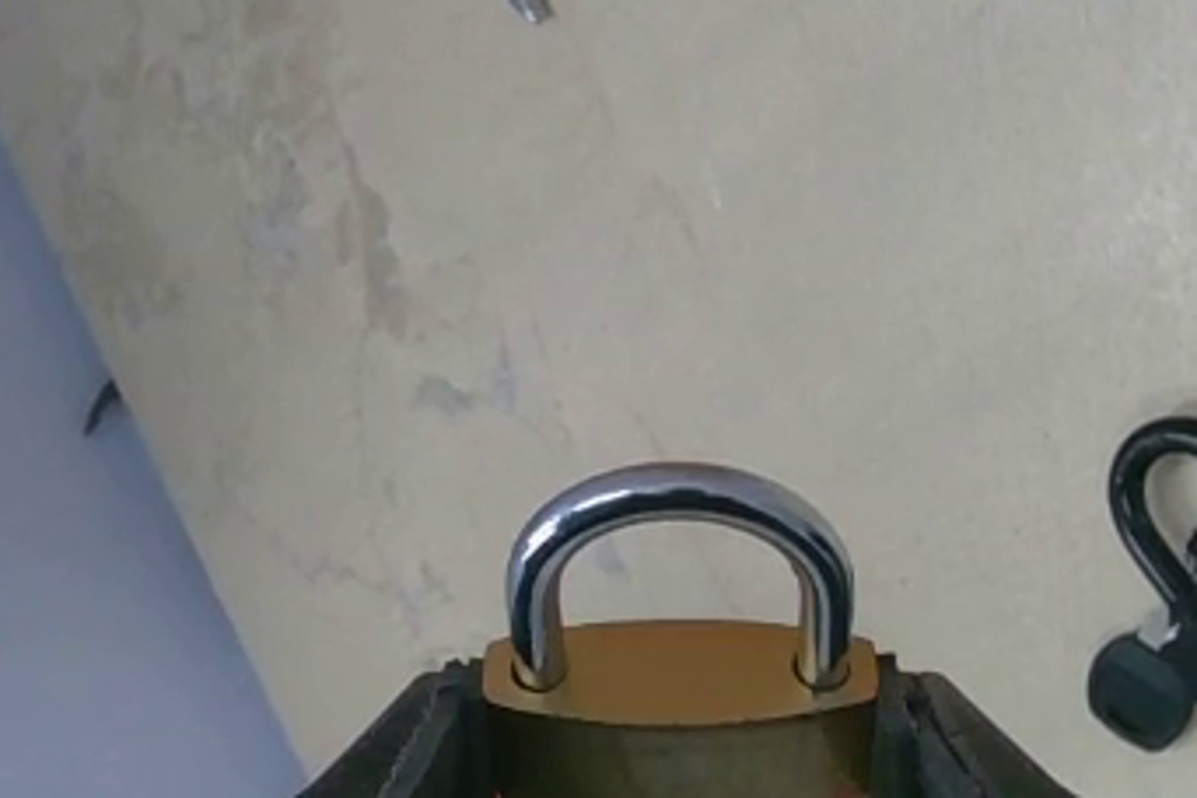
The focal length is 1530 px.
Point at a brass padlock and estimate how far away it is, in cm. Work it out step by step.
Location: (677, 726)
Endpoints: (484, 677), (876, 677)
Size in the image = 876 - 484 = 392 px
True size ≈ 3.7 cm
Distance from the camera = focal length × true size / size in the image = 1530 × 3.7 / 392 = 14.4 cm
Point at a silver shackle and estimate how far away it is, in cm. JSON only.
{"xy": [645, 495], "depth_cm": 13.5}
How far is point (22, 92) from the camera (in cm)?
74.7
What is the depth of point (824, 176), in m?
0.39
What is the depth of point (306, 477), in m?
0.66
